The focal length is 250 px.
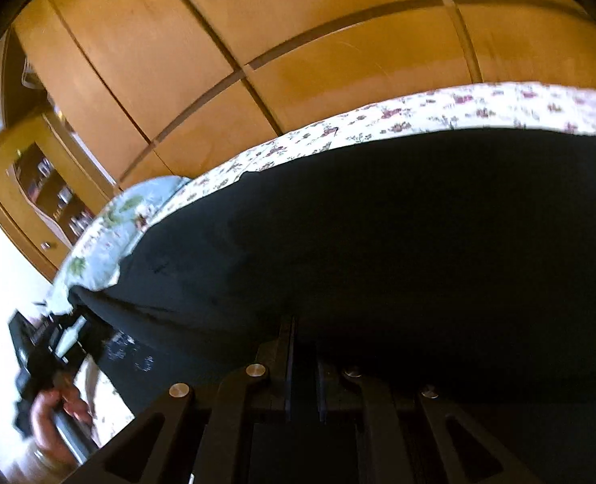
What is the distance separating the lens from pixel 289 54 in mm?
327

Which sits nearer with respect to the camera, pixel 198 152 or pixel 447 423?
pixel 447 423

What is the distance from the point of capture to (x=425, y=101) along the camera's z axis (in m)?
0.240

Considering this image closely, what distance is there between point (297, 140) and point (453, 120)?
22.5 centimetres

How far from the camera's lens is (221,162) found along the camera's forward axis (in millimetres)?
578

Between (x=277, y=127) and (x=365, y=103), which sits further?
(x=277, y=127)

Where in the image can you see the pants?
(405, 225)

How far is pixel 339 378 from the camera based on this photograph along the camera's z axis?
0.237 feet

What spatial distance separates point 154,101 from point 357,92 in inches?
19.35

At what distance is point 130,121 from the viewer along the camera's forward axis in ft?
1.749

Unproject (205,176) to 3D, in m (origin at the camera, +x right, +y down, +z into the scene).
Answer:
(-0.210, -0.150, 0.519)

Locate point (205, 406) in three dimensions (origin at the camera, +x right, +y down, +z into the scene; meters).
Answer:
(-0.029, 0.050, 0.060)

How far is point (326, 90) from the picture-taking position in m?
0.360

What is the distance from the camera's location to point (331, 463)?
2.88 inches

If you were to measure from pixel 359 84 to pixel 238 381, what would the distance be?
41.6cm

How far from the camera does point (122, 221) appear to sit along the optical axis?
1.742 feet

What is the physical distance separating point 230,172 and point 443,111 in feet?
1.118

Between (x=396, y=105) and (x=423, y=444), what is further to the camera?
(x=396, y=105)
